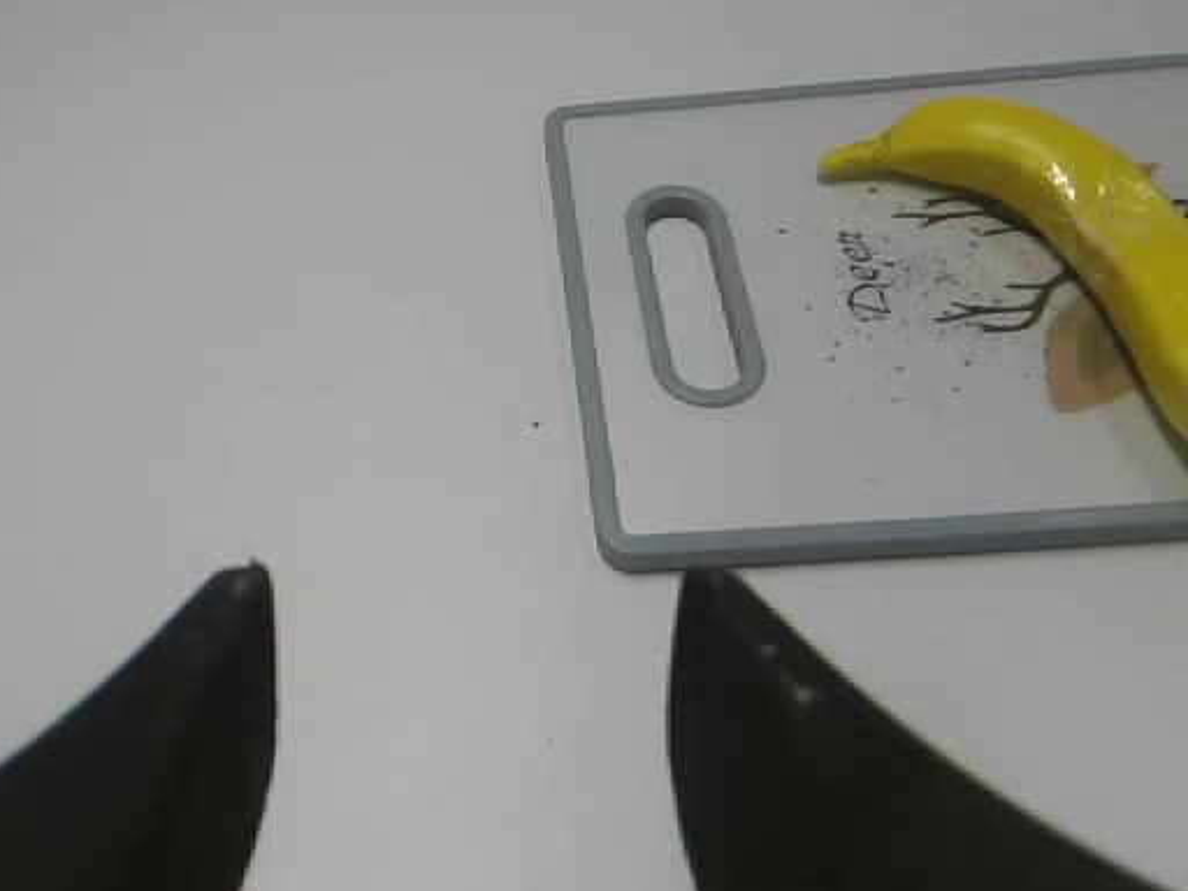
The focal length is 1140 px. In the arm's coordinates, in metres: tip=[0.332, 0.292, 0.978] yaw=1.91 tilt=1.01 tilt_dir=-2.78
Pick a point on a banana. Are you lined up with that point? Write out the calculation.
Banana: pixel (1091, 200)
Where the gripper would land if lowered vertically: below the picture
Error right in the picture ≈ 0.221 m
Error up in the picture ≈ 0.249 m
Picture right, in the arm's axes = (cos(yaw), sin(yaw)) = (cos(1.91), sin(1.91)) = (-0.333, 0.943)
Picture up, in the arm's axes = (-sin(yaw), cos(yaw)) = (-0.943, -0.333)
Move = error right × picture right + error up × picture up = 0.221 × (-0.333, 0.943) + 0.249 × (-0.943, -0.333) = (-0.308, 0.125) m
Target = tip + move = (0.332, 0.292) + (-0.308, 0.125) = (0.024, 0.417) m
Length of the move = √((-0.308)² + 0.125²) = 0.332 m
Lined up (within 0.02 m)? 0.332 ≥ 0.02, so no
